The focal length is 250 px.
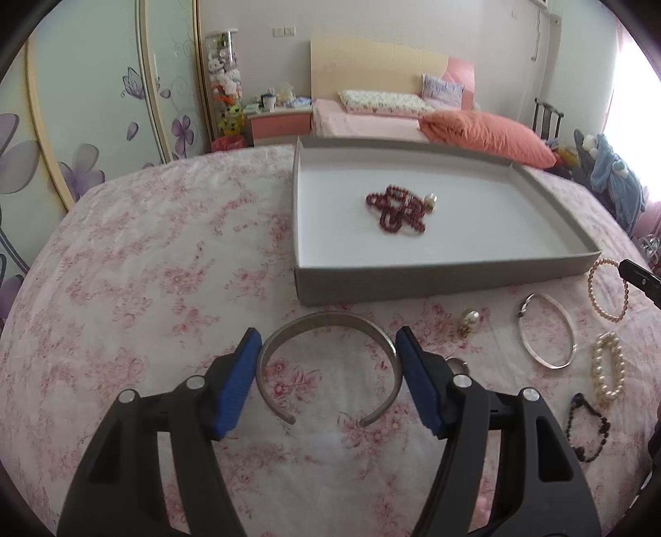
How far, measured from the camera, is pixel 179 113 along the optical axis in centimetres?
123.5

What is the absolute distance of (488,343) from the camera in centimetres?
14.0

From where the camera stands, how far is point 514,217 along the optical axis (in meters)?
0.239

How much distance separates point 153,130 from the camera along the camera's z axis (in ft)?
3.256

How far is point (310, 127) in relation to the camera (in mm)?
1666

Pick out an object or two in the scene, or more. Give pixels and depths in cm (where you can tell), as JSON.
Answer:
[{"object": "black bead bracelet", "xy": [587, 426]}, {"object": "white pearl bracelet", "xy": [607, 366]}, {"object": "grey open cuff bangle", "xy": [329, 364]}, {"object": "pearl earring", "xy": [431, 200], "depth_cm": 22.8}, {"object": "tray", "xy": [434, 281], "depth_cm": 14.9}, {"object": "orange quilt", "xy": [483, 132], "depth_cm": 91.7}]

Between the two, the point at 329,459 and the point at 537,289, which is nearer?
the point at 329,459

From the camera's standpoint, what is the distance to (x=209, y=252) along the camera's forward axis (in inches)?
7.55

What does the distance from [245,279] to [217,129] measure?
2191 millimetres

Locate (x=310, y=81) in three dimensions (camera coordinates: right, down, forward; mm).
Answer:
(-161, -1544, 1664)

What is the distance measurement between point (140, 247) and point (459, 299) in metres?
0.281

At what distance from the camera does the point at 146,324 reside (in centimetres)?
14.4

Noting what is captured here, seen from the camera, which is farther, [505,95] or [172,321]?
[505,95]

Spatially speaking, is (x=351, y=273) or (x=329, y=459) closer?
(x=329, y=459)

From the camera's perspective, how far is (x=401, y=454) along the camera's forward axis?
0.100m

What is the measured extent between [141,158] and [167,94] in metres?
0.506

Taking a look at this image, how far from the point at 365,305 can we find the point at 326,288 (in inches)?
1.25

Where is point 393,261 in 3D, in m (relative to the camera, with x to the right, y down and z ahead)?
(0.048, -0.006, 0.186)
